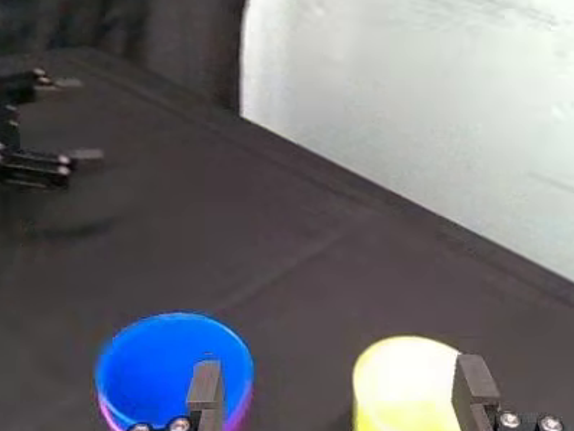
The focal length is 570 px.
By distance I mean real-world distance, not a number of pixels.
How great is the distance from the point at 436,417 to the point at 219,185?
1.075 feet

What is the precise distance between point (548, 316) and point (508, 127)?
373mm

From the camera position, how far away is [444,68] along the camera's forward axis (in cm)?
77.0

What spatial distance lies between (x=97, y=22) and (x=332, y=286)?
626 mm

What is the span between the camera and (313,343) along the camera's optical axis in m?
0.386

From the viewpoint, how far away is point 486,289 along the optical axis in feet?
1.474

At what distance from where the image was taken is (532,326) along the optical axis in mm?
416

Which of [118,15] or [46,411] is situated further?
[118,15]

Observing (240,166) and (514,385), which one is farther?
(240,166)

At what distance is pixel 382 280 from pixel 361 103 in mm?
503

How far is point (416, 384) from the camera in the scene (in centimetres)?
28.7

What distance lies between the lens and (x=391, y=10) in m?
0.800

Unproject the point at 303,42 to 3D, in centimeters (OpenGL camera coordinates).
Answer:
(2.8, 28.8, -93.8)

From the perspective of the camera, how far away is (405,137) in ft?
2.804

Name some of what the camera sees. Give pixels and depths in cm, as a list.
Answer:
- blue cup (165, 365): 27.7 cm
- yellow-green cup (403, 412): 29.4 cm

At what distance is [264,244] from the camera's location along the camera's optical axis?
479 millimetres

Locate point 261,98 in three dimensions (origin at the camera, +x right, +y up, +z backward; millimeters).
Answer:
(-47, 219, -1060)

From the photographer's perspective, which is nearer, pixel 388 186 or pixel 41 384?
pixel 41 384
